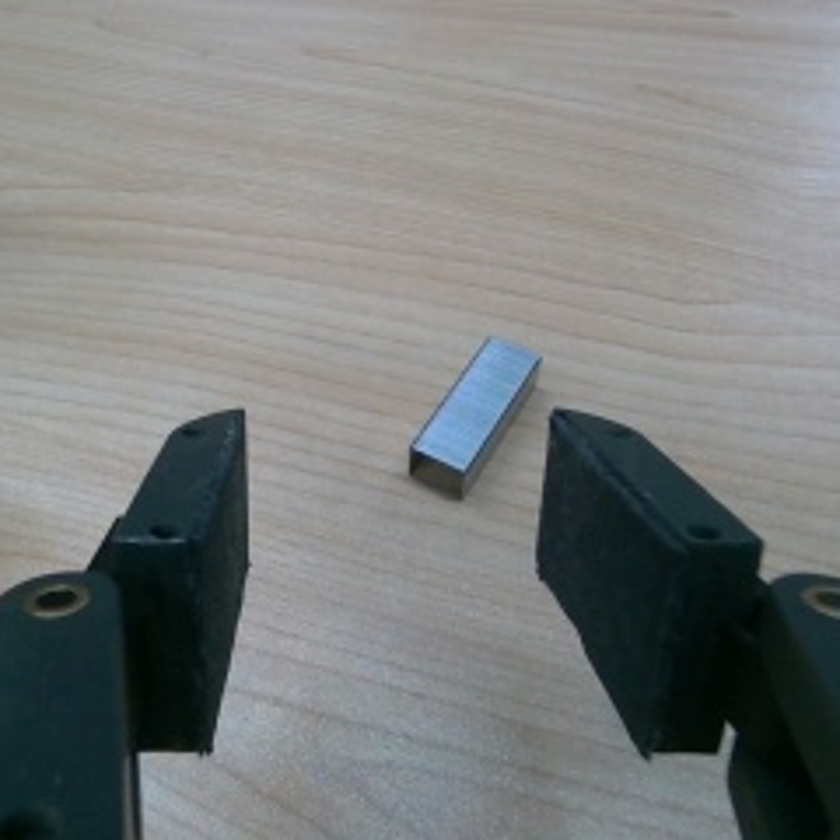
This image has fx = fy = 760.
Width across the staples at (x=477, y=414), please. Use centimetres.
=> 1.4 cm
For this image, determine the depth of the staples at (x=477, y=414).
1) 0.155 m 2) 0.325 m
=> 1
